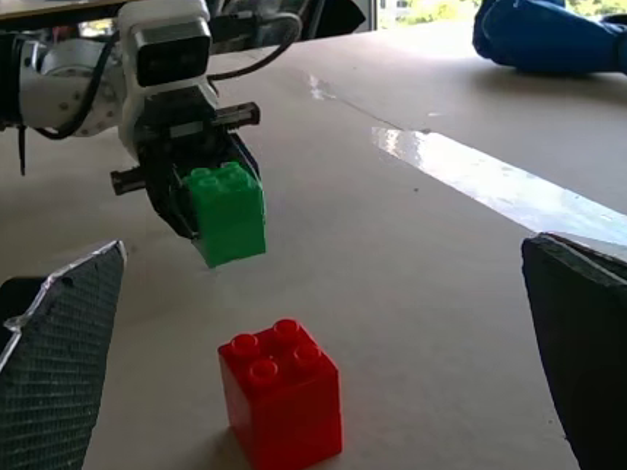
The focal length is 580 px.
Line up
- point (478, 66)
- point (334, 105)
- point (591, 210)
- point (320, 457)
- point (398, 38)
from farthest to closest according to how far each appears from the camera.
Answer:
point (398, 38) → point (478, 66) → point (334, 105) → point (591, 210) → point (320, 457)

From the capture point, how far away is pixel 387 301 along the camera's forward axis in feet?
0.907

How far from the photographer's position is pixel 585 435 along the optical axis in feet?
0.275

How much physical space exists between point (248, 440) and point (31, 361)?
0.448ft

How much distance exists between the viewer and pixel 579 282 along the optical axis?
0.083m

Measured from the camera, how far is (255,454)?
0.188 metres

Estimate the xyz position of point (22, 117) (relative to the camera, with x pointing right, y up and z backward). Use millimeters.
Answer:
(-199, 80, -375)

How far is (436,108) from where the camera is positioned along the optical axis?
0.523 metres

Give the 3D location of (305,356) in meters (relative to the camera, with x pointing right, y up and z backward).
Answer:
(-0.003, -0.039, -0.188)

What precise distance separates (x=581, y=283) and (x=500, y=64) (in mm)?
609

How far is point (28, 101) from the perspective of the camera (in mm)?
367

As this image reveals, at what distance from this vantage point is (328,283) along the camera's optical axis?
29.1 centimetres

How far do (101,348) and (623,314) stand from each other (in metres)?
0.074

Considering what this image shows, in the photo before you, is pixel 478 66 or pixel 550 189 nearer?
pixel 550 189

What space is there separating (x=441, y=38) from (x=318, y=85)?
10.96 inches

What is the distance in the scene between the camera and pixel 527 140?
0.440 m

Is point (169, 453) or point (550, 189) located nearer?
point (169, 453)

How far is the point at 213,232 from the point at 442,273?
4.54 inches

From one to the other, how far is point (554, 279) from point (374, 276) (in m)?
0.204

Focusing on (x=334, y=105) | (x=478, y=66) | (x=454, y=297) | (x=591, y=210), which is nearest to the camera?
(x=454, y=297)

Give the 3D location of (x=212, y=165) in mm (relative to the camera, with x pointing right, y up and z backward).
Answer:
(-58, 40, -325)

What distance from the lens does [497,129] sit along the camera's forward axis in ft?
1.523
